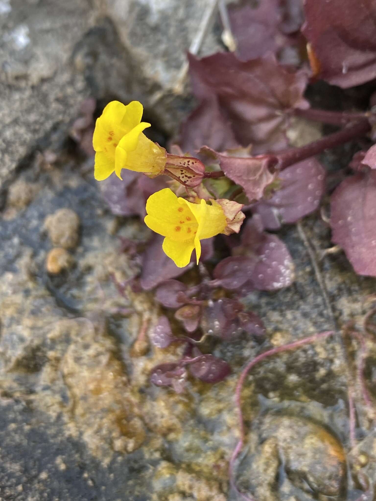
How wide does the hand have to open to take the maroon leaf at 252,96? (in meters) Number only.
0.028

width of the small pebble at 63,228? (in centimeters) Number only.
0.8

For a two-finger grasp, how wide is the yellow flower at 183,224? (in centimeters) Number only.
1.4

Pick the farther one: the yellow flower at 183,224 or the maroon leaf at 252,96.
maroon leaf

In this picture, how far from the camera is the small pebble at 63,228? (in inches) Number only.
7.0

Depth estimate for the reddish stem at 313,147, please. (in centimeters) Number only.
16.5

